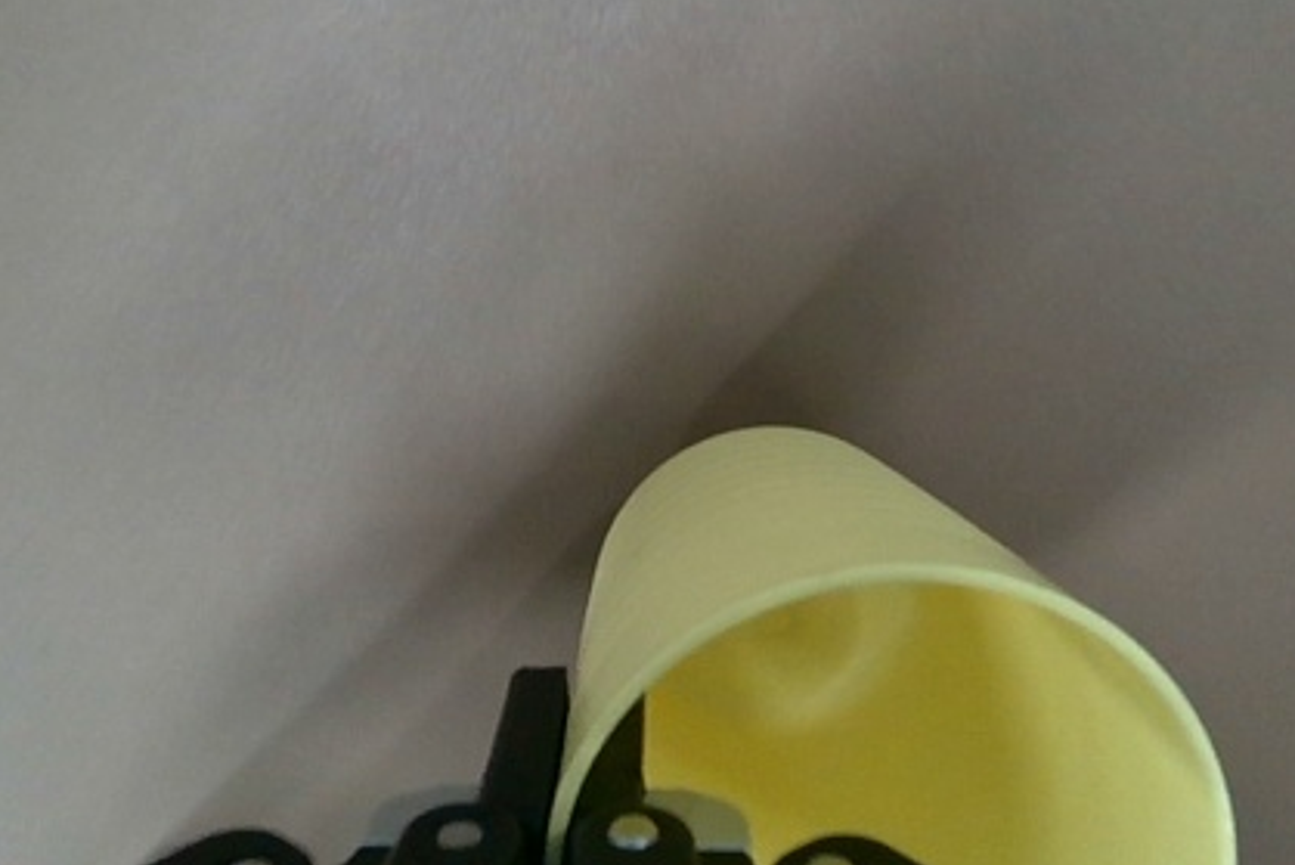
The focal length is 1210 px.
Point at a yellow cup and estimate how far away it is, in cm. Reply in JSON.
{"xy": [850, 661], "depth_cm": 21.4}
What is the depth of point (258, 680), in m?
0.214
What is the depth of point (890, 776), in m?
0.196
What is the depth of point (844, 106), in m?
0.195
